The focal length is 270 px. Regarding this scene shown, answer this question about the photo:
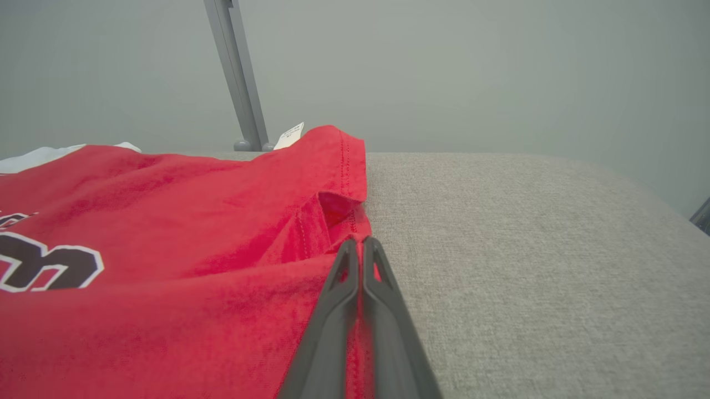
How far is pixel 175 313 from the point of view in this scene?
0.322 feet

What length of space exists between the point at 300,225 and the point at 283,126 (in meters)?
0.458

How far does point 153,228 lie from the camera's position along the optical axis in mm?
160

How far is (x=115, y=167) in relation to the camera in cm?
20.4

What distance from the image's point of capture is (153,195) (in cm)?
18.9

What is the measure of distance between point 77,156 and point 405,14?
439 mm

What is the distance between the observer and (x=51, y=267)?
5.22 inches

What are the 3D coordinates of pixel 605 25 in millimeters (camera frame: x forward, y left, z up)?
(382, -374, 294)

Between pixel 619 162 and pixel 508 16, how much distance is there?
14.50 inches

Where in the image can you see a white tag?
(290, 136)

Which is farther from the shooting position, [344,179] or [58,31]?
[58,31]

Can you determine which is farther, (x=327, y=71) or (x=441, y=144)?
(x=441, y=144)

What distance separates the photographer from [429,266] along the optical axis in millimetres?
148

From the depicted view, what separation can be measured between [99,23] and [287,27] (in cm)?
33.7

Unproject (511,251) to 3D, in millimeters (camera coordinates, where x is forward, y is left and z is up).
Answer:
(158, -91, -17)

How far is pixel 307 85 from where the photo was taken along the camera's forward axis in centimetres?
48.4

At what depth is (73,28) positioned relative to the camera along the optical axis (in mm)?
450

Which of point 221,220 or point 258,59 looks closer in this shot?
point 221,220
